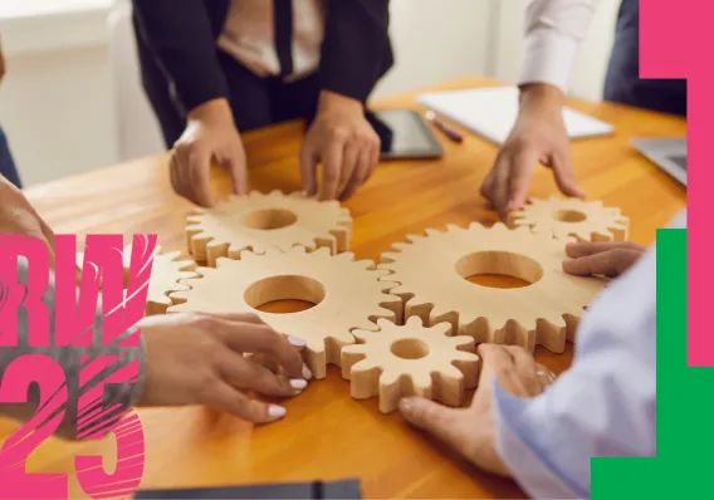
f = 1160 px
Looking at this photo, what's the depth of the black tablet near x=405, y=135? Round it.
Answer: Its depth is about 61 inches.
Give me the range from the camera to the notebook near x=500, y=112. Round it.
Answer: About 64 inches from the camera.
Find the real distance, not the image one, between the black tablet near x=405, y=135 and the notebook near x=500, y=112. Round it.
Answer: Estimated: 6 inches.
